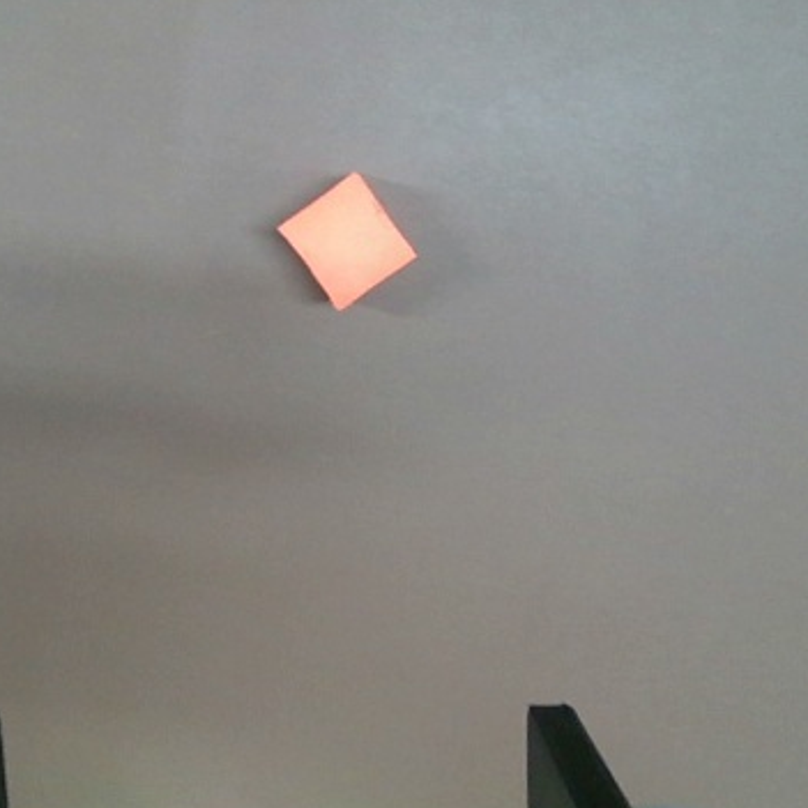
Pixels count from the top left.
1. is the orange block located at (x=344, y=233) left of the jaws
No.
2. Determine the axial distance between the fingertips and the orange block located at (x=344, y=233). Roughly is fine.
42 cm.
